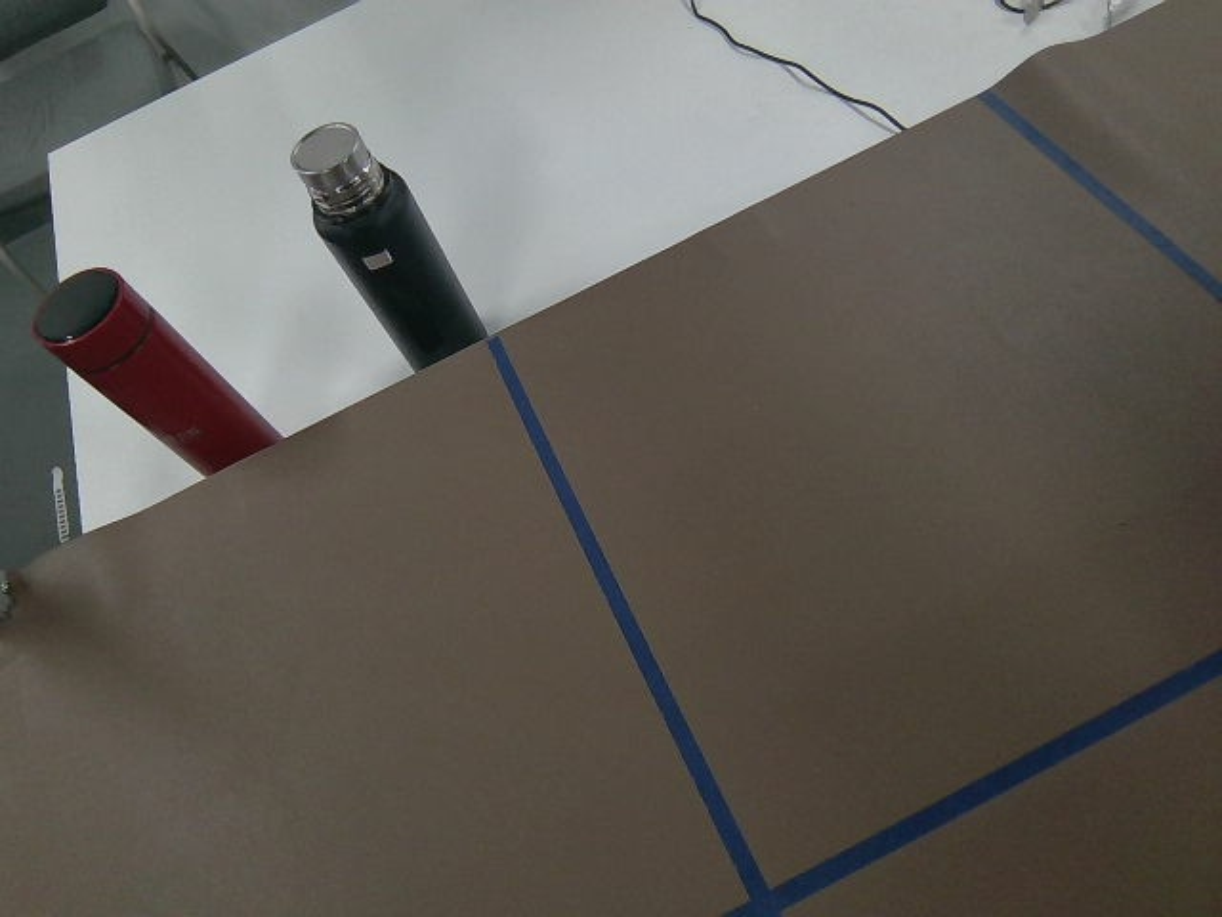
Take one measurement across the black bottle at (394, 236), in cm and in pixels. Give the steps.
True span: about 6.5 cm
Opposite edges: (342, 266), (423, 220)
Span in the image = sqrt((423 - 342)^2 + (266 - 220)^2) = 93 px
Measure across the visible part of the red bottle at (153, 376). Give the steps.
True span: about 6.1 cm
Opposite edges: (122, 410), (186, 342)
Span in the image = sqrt((186 - 122)^2 + (410 - 342)^2) = 93 px
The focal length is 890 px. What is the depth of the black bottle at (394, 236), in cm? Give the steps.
Distance from the camera = focal length * true span / span in the image = 890 * 6.5 / 93 = 62.2 cm
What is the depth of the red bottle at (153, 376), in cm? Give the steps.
Distance from the camera = focal length * true span / span in the image = 890 * 6.1 / 93 = 58.4 cm
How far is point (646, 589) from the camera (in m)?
0.512
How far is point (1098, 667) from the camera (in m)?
0.439
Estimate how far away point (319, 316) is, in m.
0.831
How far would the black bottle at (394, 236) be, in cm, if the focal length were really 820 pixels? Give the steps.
Distance from the camera = focal length * true span / span in the image = 820 * 6.5 / 93 = 57.3 cm
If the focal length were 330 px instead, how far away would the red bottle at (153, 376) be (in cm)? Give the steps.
Distance from the camera = focal length * true span / span in the image = 330 * 6.1 / 93 = 21.6 cm
